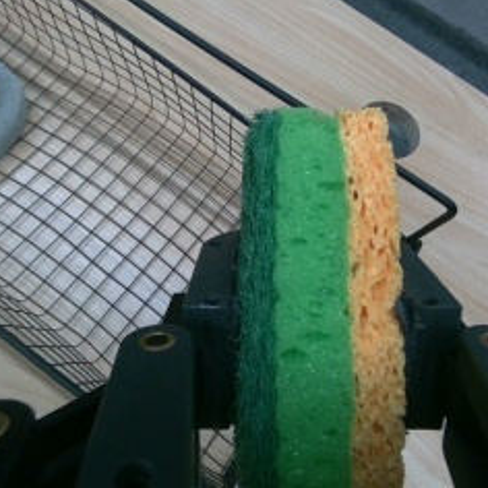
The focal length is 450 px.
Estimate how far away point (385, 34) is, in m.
0.360
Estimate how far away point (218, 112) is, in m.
0.313
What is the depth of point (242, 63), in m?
0.328
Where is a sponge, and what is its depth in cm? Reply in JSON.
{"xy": [321, 358], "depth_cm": 7.0}
